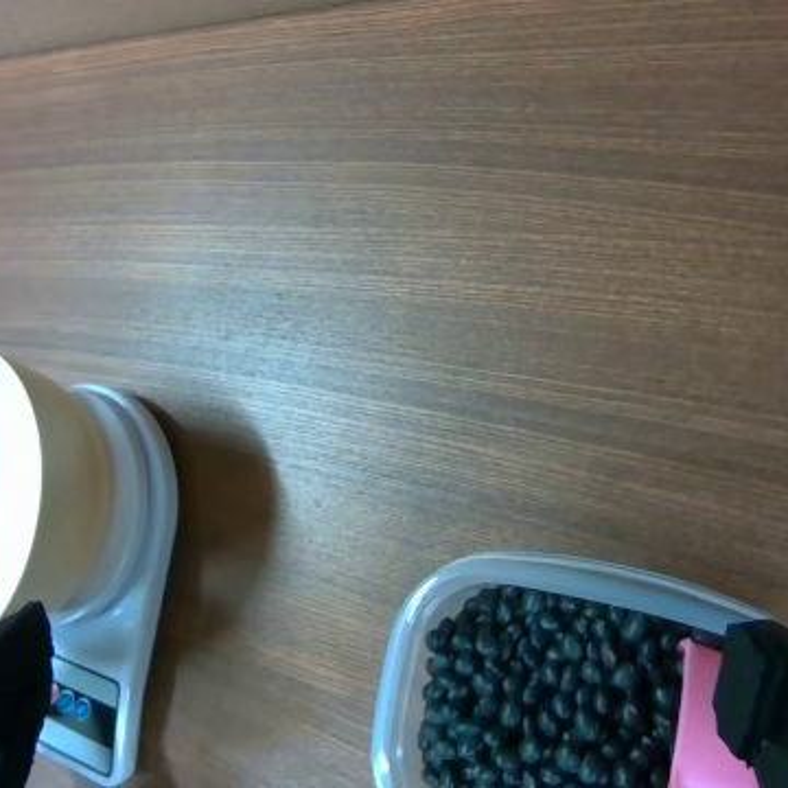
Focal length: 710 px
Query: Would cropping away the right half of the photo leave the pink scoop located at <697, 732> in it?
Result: no
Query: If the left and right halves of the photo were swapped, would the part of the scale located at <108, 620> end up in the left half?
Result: no
